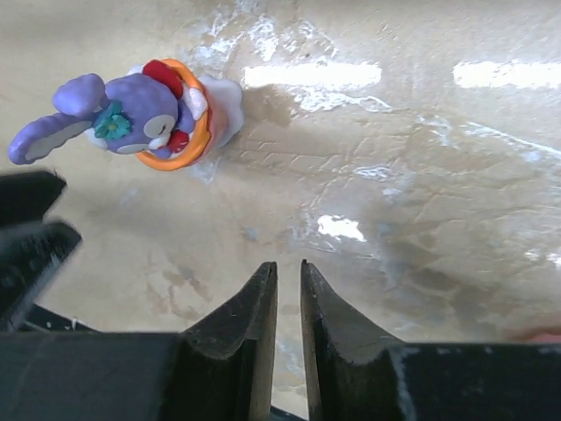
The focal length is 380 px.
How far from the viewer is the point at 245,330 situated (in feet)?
0.268

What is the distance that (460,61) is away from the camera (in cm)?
15.5

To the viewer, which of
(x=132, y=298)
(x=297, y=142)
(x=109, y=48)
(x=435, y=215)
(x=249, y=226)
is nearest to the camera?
(x=435, y=215)

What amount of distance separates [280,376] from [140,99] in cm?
17.0

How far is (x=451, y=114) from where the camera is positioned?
159 mm

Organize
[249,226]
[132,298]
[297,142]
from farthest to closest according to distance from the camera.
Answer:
1. [132,298]
2. [249,226]
3. [297,142]

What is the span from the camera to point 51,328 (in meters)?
0.350

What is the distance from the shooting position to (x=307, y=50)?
0.186 metres

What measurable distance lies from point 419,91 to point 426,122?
1.4cm

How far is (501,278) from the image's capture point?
159mm

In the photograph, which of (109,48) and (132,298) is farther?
(132,298)

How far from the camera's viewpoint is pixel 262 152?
0.682 ft

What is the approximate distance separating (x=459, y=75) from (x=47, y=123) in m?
0.154

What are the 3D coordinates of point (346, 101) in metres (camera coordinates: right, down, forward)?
(0.031, -0.051, 0.181)

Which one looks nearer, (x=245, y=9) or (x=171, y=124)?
(x=171, y=124)

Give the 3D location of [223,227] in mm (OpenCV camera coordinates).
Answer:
(-34, 10, 229)

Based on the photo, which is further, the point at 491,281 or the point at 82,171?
the point at 82,171

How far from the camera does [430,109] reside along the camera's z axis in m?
0.163

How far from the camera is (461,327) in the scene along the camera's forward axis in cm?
17.0

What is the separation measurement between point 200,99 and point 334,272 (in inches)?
4.17

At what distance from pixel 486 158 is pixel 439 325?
0.256 ft

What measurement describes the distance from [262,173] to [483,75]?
11.4 cm

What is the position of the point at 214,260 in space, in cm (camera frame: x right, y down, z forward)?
(-4.1, 3.1, 23.7)
